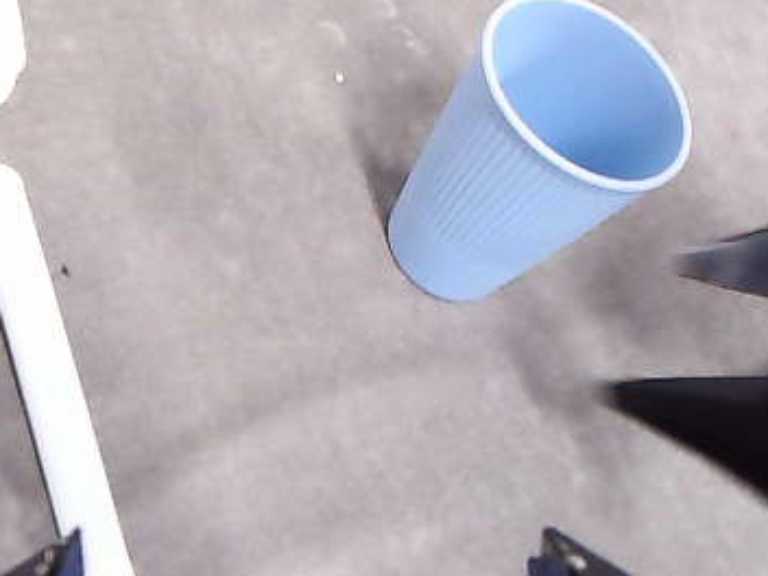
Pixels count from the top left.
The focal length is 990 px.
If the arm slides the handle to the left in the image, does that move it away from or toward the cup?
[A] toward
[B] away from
B
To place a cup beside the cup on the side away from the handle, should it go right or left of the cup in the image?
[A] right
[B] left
A
